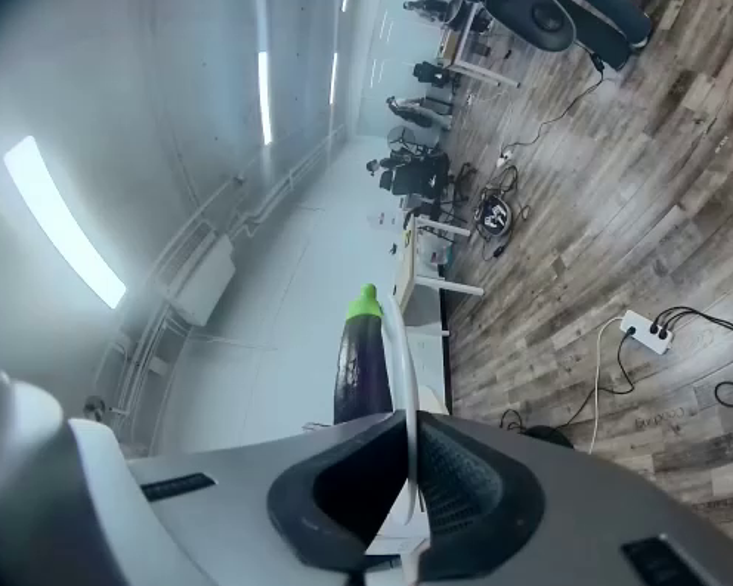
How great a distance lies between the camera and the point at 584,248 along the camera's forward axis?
824 mm

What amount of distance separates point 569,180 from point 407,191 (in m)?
2.36

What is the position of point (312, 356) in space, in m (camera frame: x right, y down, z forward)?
(-0.608, 0.695, 2.442)

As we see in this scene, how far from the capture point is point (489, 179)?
2.08 meters

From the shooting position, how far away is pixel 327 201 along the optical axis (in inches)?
168.21

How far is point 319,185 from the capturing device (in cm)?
463.4

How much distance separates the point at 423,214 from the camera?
2811mm

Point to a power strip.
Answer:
[648,331]

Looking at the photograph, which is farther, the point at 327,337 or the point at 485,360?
the point at 327,337

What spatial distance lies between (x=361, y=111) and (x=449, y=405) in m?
6.99

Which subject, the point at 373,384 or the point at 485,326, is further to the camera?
the point at 485,326

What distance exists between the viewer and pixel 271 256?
3.31 metres

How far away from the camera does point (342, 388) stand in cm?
14.8

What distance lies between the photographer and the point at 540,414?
937mm

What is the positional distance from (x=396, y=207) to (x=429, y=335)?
2677mm

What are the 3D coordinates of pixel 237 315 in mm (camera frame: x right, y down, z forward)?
(-1605, 258, 2664)

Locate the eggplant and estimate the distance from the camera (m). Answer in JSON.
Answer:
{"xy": [361, 359], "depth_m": 0.152}

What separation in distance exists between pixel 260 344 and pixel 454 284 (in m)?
2.19

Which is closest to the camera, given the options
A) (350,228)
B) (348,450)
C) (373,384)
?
(348,450)
